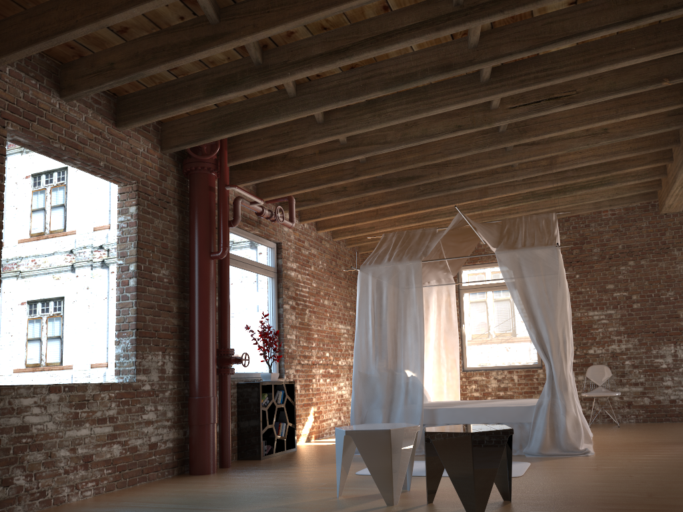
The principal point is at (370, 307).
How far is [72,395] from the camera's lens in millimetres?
4472

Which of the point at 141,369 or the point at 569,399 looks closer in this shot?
the point at 141,369

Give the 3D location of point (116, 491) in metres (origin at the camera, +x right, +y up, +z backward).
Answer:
(-2.08, -1.51, -4.82)

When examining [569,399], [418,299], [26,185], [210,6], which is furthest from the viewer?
[26,185]

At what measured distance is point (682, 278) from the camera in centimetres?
882

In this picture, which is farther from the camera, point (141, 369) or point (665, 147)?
point (665, 147)

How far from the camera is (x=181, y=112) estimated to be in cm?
497

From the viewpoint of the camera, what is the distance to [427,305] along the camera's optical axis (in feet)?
27.5

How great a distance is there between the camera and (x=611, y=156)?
23.1ft

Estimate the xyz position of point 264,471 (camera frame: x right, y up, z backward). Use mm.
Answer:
(-1003, -1558, -5584)

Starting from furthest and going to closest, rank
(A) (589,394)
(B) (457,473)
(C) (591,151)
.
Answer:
(A) (589,394) → (C) (591,151) → (B) (457,473)

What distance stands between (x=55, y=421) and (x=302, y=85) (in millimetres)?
3392

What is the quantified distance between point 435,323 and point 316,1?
508cm

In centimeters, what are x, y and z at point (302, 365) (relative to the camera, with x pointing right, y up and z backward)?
(-94, -82, -816)

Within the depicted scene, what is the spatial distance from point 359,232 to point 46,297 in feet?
49.1

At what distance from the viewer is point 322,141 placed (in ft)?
19.0

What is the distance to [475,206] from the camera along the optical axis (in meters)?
8.76

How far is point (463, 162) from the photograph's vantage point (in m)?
7.06

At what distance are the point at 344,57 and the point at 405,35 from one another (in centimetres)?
49

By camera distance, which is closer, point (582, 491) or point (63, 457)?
point (582, 491)

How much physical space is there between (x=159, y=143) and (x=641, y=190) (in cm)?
663

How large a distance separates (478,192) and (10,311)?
60.7 ft

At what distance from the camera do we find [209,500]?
4.25 m
